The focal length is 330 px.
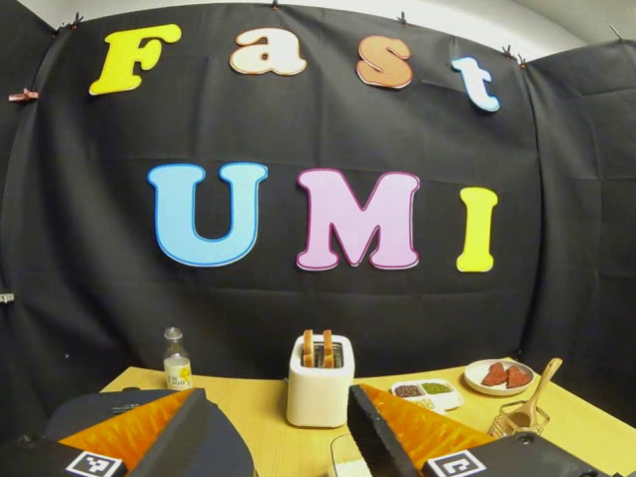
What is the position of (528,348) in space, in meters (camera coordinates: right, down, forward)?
(0.819, 0.462, 0.954)

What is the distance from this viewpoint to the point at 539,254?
976 millimetres

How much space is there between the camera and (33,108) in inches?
26.80

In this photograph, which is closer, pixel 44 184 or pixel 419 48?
pixel 44 184

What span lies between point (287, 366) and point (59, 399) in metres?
0.759

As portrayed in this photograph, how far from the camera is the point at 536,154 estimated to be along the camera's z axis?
39.75 inches

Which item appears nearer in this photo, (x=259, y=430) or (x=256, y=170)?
(x=259, y=430)

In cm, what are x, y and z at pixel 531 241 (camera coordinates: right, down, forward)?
(77.7, 1.0, 96.7)

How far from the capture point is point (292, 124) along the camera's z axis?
83.4 cm

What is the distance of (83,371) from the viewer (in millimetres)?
692

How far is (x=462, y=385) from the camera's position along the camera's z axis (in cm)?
68.3

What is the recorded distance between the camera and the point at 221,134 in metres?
0.805

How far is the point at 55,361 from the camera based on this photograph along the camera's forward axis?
65.2cm

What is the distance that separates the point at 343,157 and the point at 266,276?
1.383 feet

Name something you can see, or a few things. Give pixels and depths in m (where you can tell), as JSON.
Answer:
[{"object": "divided seasoning dish", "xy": [428, 392], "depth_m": 0.651}, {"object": "white toaster", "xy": [319, 379], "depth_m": 0.523}, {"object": "spoon", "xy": [527, 411]}, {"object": "dark grey rice cooker", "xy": [227, 475]}, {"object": "small bottle", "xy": [178, 360], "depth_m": 0.634}]

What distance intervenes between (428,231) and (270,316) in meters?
0.517

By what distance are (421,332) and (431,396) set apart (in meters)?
0.258

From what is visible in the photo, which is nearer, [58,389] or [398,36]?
[58,389]
